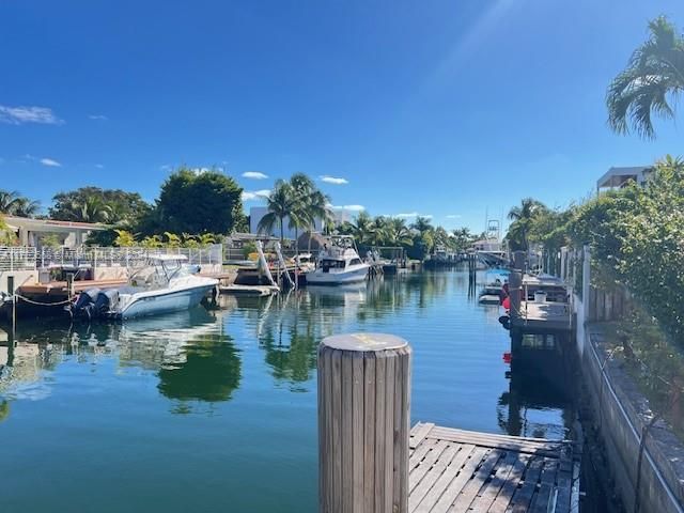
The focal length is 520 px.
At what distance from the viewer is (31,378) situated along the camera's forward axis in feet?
43.2

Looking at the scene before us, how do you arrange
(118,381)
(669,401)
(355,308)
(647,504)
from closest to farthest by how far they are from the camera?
(647,504)
(669,401)
(118,381)
(355,308)

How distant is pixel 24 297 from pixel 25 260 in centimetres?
256

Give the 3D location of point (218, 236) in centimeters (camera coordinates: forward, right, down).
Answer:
(4866, -1147, -184)

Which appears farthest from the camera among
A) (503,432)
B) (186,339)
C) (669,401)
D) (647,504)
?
(186,339)

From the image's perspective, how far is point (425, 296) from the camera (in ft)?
119

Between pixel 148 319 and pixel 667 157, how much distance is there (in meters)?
20.8

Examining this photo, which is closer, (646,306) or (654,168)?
(646,306)

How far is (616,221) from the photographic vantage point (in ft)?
36.8

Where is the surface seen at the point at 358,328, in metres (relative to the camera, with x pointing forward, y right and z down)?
(22.03, 0.70, 3.04)

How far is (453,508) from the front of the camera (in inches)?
210

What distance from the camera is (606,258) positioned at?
11383 millimetres

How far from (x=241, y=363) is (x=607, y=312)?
9.78 metres

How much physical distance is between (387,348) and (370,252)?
62.4m

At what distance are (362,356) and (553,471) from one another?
186 inches

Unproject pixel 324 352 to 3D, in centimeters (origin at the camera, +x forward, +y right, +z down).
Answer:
(295, -10, 54)

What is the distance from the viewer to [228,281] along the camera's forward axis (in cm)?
3778

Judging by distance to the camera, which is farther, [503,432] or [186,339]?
[186,339]

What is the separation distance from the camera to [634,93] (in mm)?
13320

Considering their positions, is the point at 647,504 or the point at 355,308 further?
the point at 355,308

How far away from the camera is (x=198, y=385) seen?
1276 centimetres

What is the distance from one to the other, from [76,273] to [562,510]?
25.6m

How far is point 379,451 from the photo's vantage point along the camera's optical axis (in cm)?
290
